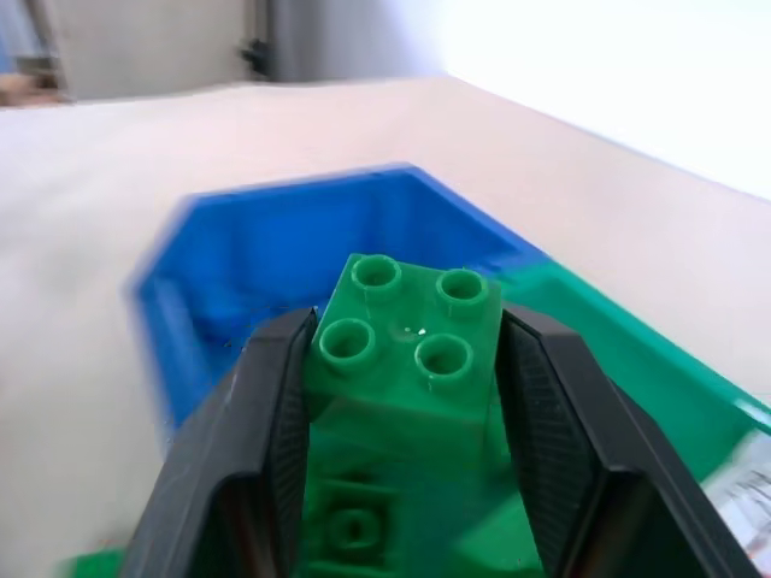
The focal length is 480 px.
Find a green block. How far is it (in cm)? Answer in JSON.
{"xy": [400, 361], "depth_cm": 8.1}
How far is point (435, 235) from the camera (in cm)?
29.0
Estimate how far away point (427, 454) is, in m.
0.081
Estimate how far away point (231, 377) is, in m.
0.069
